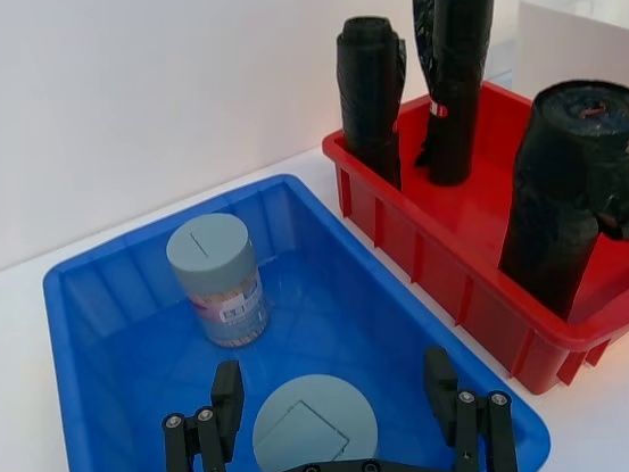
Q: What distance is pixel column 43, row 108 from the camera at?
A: Approximately 13.2 inches
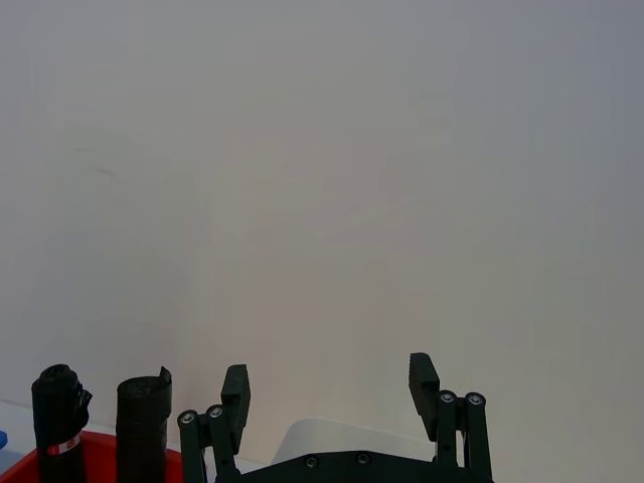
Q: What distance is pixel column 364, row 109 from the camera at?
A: Approximately 15.8 inches
